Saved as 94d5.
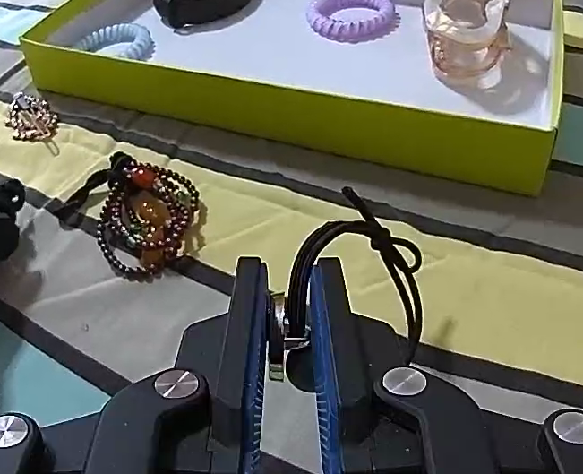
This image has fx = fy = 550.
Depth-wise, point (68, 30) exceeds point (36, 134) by 4.3 centimetres.
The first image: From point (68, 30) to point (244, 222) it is 19.0 centimetres.
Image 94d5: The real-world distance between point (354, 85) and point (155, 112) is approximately 9.9 centimetres.
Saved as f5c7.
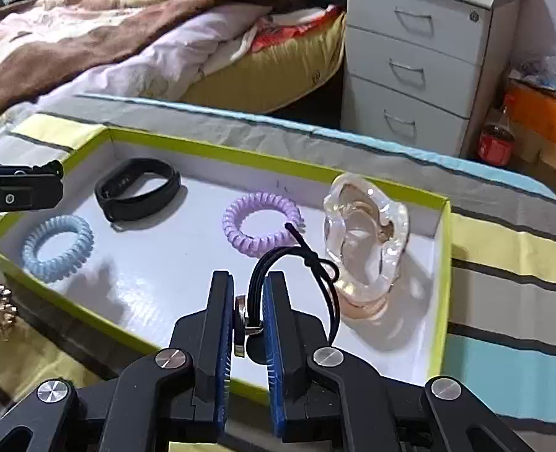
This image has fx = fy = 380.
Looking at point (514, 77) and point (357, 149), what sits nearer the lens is point (357, 149).
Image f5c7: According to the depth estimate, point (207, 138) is 33.9 centimetres from the camera.
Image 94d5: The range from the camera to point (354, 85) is 25.9 centimetres.
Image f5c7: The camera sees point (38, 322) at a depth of 19.7 centimetres.
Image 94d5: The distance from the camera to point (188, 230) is 20.9 centimetres.
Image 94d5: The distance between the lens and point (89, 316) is 18.8 centimetres.
